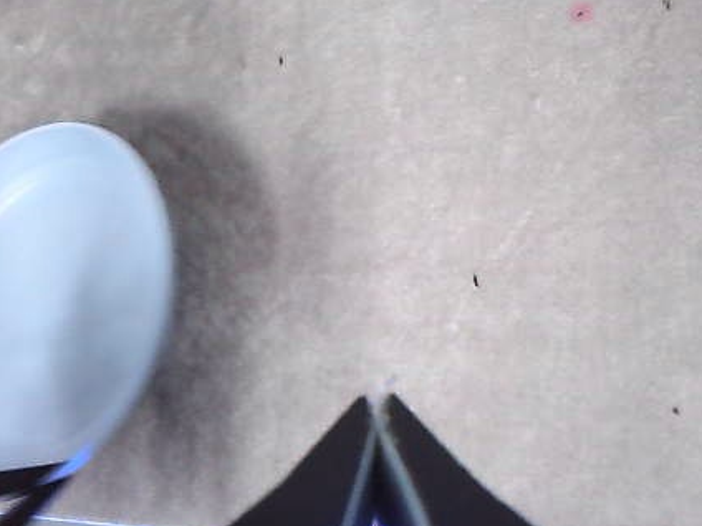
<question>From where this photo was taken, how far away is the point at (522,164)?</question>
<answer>14 in</answer>
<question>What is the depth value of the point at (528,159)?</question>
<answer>14 in</answer>
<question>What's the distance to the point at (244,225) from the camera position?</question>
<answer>16 in</answer>
